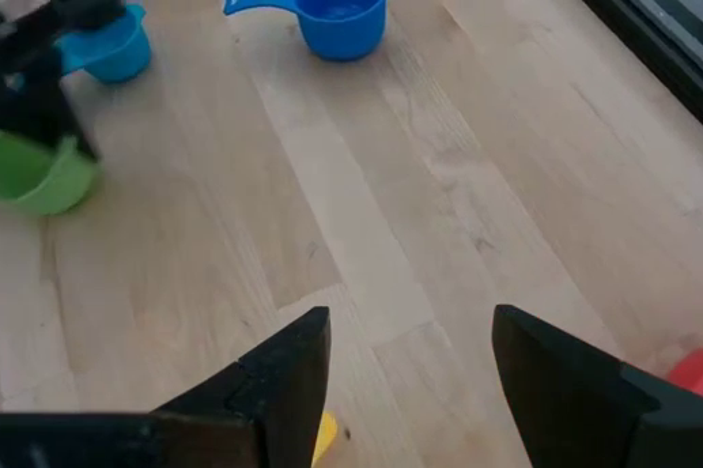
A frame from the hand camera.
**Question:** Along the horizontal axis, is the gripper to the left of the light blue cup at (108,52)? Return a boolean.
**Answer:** False

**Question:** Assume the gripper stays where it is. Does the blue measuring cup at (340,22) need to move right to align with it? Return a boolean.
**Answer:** True

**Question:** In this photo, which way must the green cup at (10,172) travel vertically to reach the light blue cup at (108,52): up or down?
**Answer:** Up

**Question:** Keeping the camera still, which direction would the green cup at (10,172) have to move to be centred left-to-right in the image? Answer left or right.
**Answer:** Right

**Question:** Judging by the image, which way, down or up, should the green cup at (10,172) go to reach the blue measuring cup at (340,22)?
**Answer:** Up

